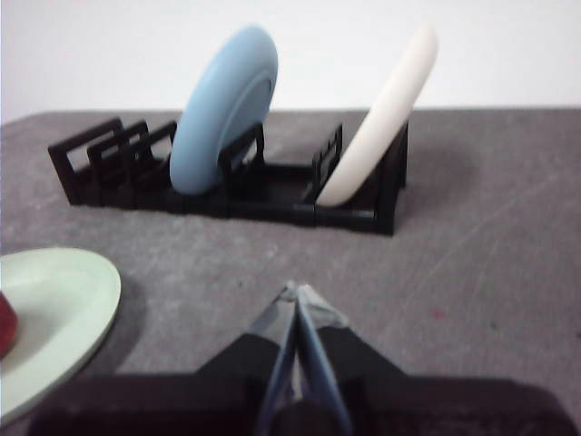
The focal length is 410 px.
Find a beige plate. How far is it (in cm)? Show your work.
Position in the image: (381, 119)
Edges: (335, 205), (435, 33)
Apparent span = √((435 − 335)² + (205 − 33)²) = 199 px
Actual span ≈ 16.5 cm
Distance = focal length × actual span ÷ apparent span = 410 × 16.5 ÷ 199 = 34.0 cm
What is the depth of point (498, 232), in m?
0.38
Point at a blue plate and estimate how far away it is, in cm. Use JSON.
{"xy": [222, 109], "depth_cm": 36.7}
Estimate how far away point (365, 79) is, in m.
0.75
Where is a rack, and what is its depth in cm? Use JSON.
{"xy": [273, 194], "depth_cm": 48.4}
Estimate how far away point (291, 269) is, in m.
0.36
